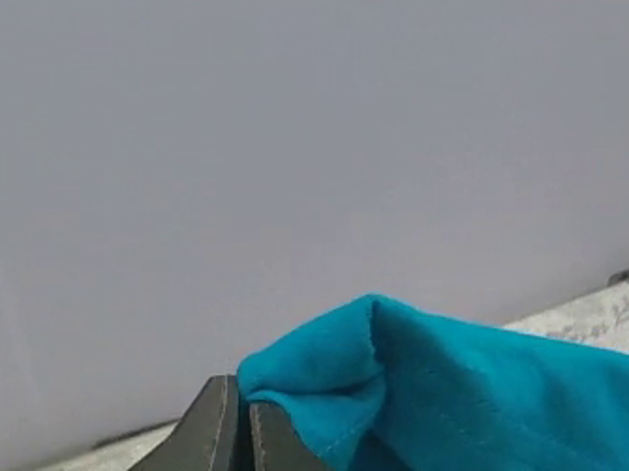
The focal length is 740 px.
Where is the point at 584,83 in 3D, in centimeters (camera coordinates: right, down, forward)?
(29.0, -16.2, 84.2)

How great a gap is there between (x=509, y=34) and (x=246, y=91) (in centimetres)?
27.8

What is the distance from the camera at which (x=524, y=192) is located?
889mm

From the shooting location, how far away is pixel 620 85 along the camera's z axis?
2.855 ft

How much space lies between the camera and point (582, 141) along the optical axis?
891 mm

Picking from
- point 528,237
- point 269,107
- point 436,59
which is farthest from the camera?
point 528,237

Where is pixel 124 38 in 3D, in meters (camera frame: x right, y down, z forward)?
(-0.149, -0.154, 0.584)

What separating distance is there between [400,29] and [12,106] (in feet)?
1.15

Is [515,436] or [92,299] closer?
[515,436]

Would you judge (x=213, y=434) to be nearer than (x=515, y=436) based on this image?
Yes

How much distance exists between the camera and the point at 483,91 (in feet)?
2.57

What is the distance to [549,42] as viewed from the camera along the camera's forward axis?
79.0 cm

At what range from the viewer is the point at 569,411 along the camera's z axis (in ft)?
0.51

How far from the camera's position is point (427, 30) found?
71.3cm

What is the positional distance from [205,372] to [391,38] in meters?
0.39

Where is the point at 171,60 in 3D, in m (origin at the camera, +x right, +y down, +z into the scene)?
(-0.118, -0.142, 0.611)

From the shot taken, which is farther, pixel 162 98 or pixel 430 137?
pixel 430 137

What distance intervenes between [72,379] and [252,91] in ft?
1.11

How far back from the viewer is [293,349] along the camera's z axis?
0.450 ft

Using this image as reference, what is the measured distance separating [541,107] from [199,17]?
0.41 metres

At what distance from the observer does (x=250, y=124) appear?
675 mm

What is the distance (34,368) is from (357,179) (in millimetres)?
375

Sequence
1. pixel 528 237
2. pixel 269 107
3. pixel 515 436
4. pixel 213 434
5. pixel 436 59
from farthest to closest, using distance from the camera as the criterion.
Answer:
pixel 528 237, pixel 436 59, pixel 269 107, pixel 515 436, pixel 213 434
